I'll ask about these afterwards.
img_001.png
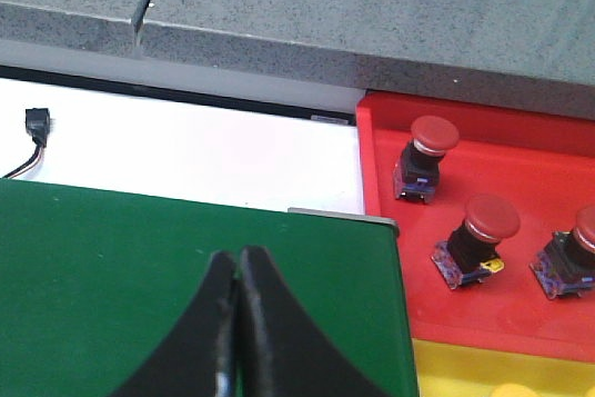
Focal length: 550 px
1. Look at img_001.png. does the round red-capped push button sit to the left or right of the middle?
right
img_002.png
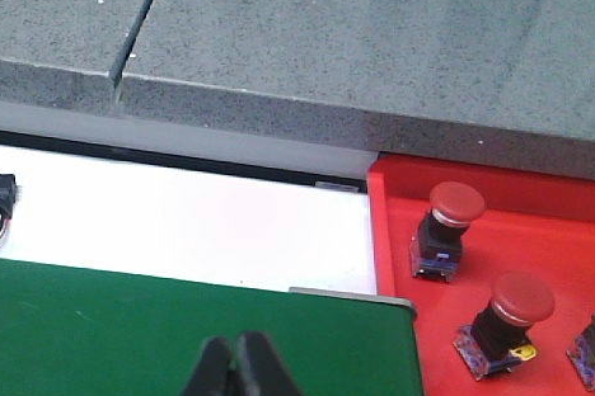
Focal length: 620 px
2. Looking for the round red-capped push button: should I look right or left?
right
